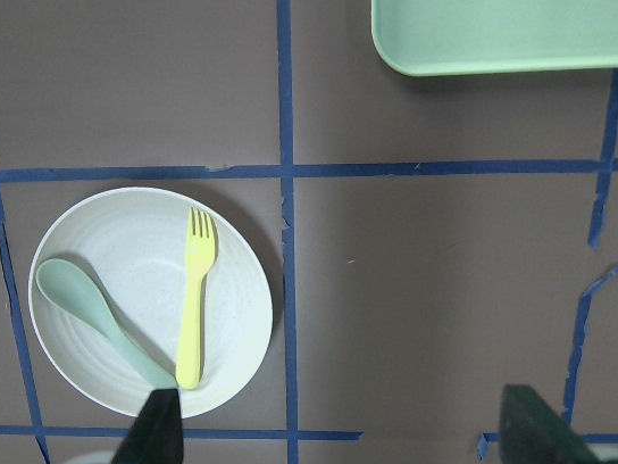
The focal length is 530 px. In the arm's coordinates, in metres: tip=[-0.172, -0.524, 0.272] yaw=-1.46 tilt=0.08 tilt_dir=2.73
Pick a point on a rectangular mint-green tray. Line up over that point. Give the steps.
Rectangular mint-green tray: pixel (422, 36)
Where the gripper would land: (337, 225)
Offset right in the picture ≈ 0.059 m
Offset up in the picture ≈ 0.134 m
Picture right, in the arm's axes = (cos(yaw), sin(yaw)) = (cos(-1.46), sin(-1.46)) = (0.111, -0.994)
Picture up, in the arm's axes = (-sin(yaw), cos(yaw)) = (0.994, 0.111)
Move = offset right * picture right + offset up * picture up = 0.059 * (0.111, -0.994) + 0.134 * (0.994, 0.111) = (0.140, -0.044) m
Target = tip + move = (-0.172, -0.524) + (0.140, -0.044) = (-0.032, -0.568) m
Length of the move = sqrt(0.140^2 + (-0.044)^2) = 0.147 m
Already lined up (within 0.02 m)? 0.147 >= 0.02, so no
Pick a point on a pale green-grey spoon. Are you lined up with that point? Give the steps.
Pale green-grey spoon: pixel (66, 284)
Where the gripper would land: (337, 225)
Offset right in the picture ≈ -0.218 m
Offset up in the picture ≈ -0.044 m
Picture right, in the arm's axes = (cos(yaw), sin(yaw)) = (cos(-1.46), sin(-1.46)) = (0.111, -0.994)
Picture up, in the arm's axes = (-sin(yaw), cos(yaw)) = (0.994, 0.111)
Move = offset right * picture right + offset up * picture up = -0.218 * (0.111, -0.994) + (-0.044) * (0.994, 0.111) = (-0.068, 0.212) m
Target = tip + move = (-0.172, -0.524) + (-0.068, 0.212) = (-0.240, -0.312) m
Length of the move = sqrt((-0.068)^2 + 0.212^2) = 0.223 m
Lined up (within 0.02 m)? 0.223 >= 0.02, so no
